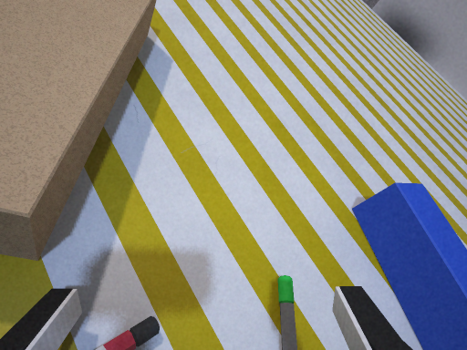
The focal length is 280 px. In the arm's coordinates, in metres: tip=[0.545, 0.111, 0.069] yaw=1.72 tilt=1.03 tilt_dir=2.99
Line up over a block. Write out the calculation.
Block: at (420, 261)
Spot straight below the gripper: (175, 317)
Error right in the picture ≈ 0.158 m
Error up in the picture ≈ 0.041 m
Picture right, in the arm's axes = (cos(yaw), sin(yaw)) = (cos(1.72), sin(1.72)) = (-0.149, 0.989)
Picture up, in the arm's axes = (-sin(yaw), cos(yaw)) = (-0.989, -0.149)
Move = error right · picture right + error up · picture up = 0.158 · (-0.149, 0.989) + 0.041 · (-0.989, -0.149) = (-0.064, 0.150) m
Goal = tip + move = (0.545, 0.111) + (-0.064, 0.150) = (0.481, 0.261) m
Distance to move = √((-0.064)² + 0.150²) = 0.163 m
Lined up already (within 0.02 m)? 0.163 ≥ 0.02, so no
